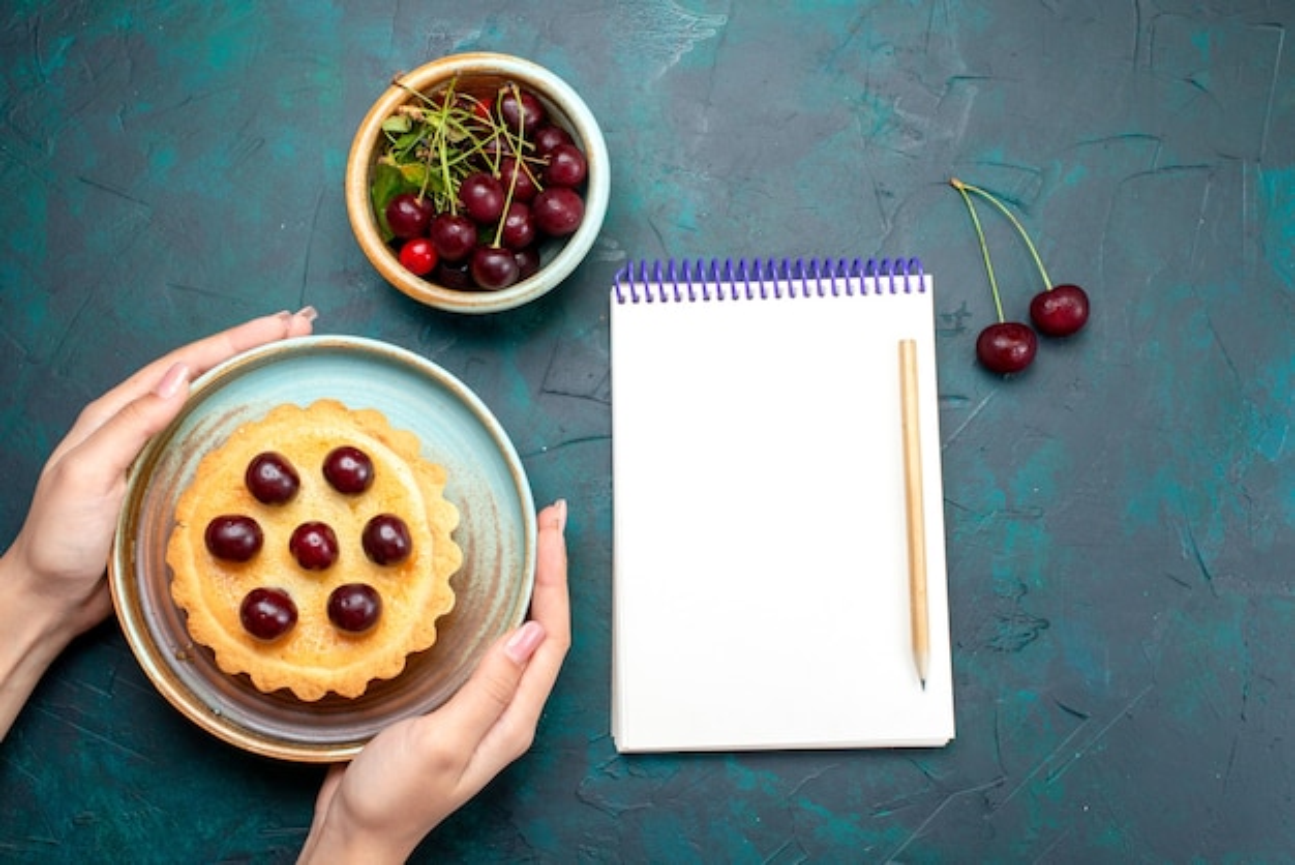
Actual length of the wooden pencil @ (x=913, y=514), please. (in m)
about 0.159 metres

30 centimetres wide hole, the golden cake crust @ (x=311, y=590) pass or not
yes

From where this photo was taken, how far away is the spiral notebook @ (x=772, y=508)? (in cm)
about 90.3 centimetres

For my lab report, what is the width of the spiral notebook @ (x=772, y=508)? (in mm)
about 155 millimetres

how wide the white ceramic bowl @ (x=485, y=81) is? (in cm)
about 12.1 centimetres

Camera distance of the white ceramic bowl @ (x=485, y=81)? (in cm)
about 87.8 centimetres

